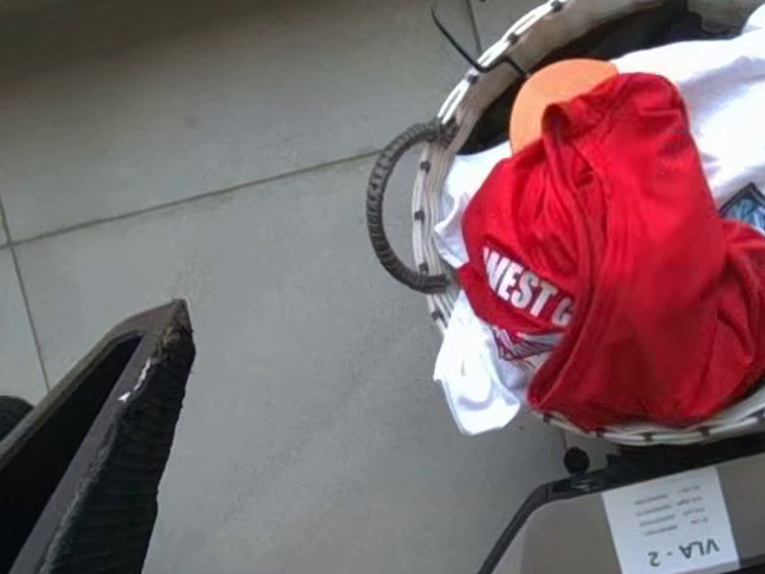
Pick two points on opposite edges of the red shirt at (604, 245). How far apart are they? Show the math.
Physical size ≈ 27.9 cm
Edge pixels: (520, 100), (705, 418)
Apparent size = sqrt((705 - 520)^2 + (418 - 100)^2) = 368 px
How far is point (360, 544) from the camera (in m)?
1.11
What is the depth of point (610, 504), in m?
0.81
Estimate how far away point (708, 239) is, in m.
0.64
